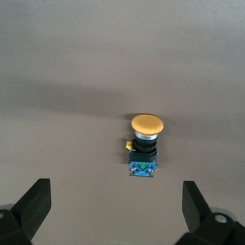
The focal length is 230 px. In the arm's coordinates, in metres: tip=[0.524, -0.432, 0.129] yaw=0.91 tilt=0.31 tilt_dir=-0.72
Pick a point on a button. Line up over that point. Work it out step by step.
Button: at (142, 146)
Where the gripper would land: (124, 115)
Offset right in the picture ≈ 0.022 m
Offset up in the picture ≈ -0.030 m
Picture right, in the arm's axes = (cos(yaw), sin(yaw)) = (cos(0.91), sin(0.91)) = (0.614, 0.790)
Picture up, in the arm's axes = (-sin(yaw), cos(yaw)) = (-0.790, 0.614)
Move = offset right × picture right + offset up × picture up = 0.022 × (0.614, 0.790) + (-0.030) × (-0.790, 0.614) = (0.037, -0.001) m
New position = tip + move = (0.524, -0.432) + (0.037, -0.001) = (0.561, -0.433) m
Distance to move = √(0.037² + (-0.001)²) = 0.037 m
Already lined up (within 0.02 m)? 0.037 ≥ 0.02, so no
